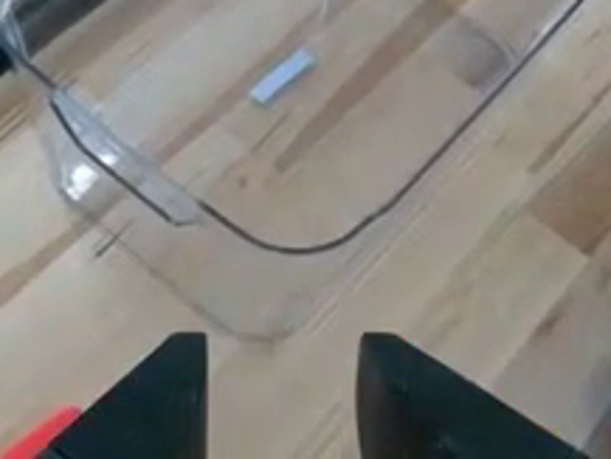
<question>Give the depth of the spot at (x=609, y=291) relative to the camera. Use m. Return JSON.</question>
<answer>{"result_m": 0.44}</answer>
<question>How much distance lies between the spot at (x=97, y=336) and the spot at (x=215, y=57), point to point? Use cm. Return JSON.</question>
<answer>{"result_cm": 17}</answer>
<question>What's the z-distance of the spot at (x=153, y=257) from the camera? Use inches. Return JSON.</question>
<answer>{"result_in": 16}</answer>
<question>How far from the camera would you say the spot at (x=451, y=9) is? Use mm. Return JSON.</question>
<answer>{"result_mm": 512}</answer>
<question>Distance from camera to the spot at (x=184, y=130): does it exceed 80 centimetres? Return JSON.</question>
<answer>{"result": false}</answer>
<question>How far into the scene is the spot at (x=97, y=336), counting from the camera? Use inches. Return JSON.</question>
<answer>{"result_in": 15}</answer>
